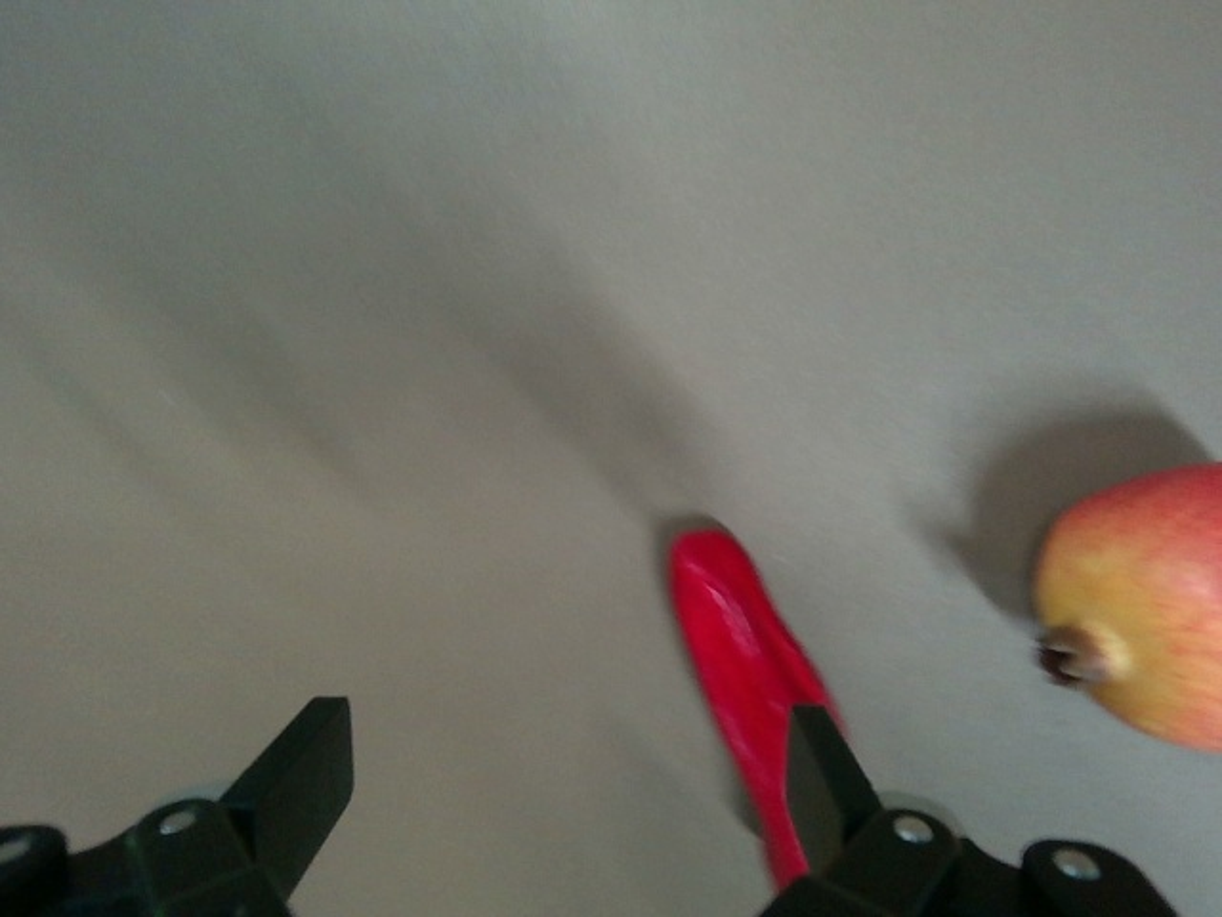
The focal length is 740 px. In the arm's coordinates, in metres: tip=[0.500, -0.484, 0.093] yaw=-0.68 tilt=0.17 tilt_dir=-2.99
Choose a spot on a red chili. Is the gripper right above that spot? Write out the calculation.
Red chili: at (753, 667)
Going straight down, the gripper lands at: (620, 580)
Error right in the picture ≈ 0.047 m
Error up in the picture ≈ -0.024 m
Picture right, in the arm's axes = (cos(yaw), sin(yaw)) = (cos(-0.68), sin(-0.68)) = (0.778, -0.629)
Picture up, in the arm's axes = (-sin(yaw), cos(yaw)) = (0.629, 0.778)
Move = error right * picture right + error up * picture up = 0.047 * (0.778, -0.629) + (-0.024) * (0.629, 0.778) = (0.021, -0.048) m
Goal = tip + move = (0.500, -0.484) + (0.021, -0.048) = (0.521, -0.532) m
Distance to move = sqrt(0.021^2 + (-0.048)^2) = 0.052 m
Lined up (within 0.02 m)? 0.052 >= 0.02, so no
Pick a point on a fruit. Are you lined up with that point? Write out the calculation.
Fruit: at (1131, 558)
Going straight down, the gripper lands at: (620, 580)
Error right in the picture ≈ 0.142 m
Error up in the picture ≈ 0.028 m
Picture right, in the arm's axes = (cos(yaw), sin(yaw)) = (cos(-0.68), sin(-0.68)) = (0.778, -0.629)
Picture up, in the arm's axes = (-sin(yaw), cos(yaw)) = (0.629, 0.778)
Move = error right * picture right + error up * picture up = 0.142 * (0.778, -0.629) + 0.028 * (0.629, 0.778) = (0.128, -0.068) m
Goal = tip + move = (0.500, -0.484) + (0.128, -0.068) = (0.628, -0.552) m
Distance to move = sqrt(0.128^2 + (-0.068)^2) = 0.145 m
Lined up (within 0.02 m)? 0.145 >= 0.02, so no
